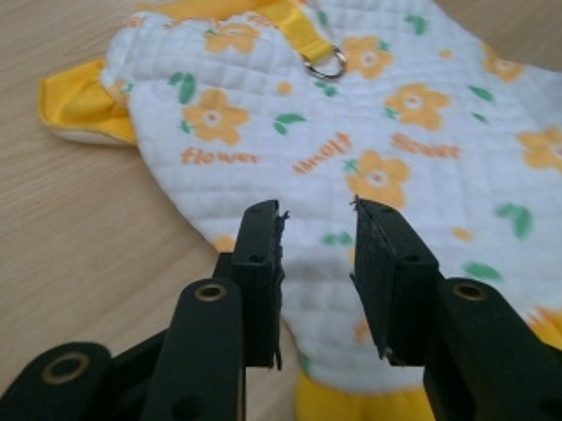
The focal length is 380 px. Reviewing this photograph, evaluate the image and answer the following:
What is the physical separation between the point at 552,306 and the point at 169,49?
0.188m

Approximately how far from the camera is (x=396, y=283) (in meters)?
0.075

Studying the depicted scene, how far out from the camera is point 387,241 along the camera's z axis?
0.267 ft

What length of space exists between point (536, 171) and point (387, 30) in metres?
0.105

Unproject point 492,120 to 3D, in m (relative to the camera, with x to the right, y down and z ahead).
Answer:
(0.097, -0.042, 0.174)

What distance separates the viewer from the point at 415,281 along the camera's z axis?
7.4 centimetres

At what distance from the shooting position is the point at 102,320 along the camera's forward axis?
14.1 cm

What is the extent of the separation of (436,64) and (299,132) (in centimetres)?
8.7

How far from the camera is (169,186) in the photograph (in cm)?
15.6

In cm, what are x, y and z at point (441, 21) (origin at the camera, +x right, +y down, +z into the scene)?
(8.8, -10.3, 20.8)

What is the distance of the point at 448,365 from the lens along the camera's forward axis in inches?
2.72

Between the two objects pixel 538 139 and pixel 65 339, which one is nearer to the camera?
pixel 65 339

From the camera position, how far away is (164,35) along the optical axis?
0.181 metres

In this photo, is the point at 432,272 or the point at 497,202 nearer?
the point at 432,272

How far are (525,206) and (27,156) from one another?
0.220 meters

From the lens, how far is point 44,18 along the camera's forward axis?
233 millimetres

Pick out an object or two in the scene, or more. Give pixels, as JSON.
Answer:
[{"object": "ring", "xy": [329, 62]}]

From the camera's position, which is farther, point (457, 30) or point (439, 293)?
point (457, 30)
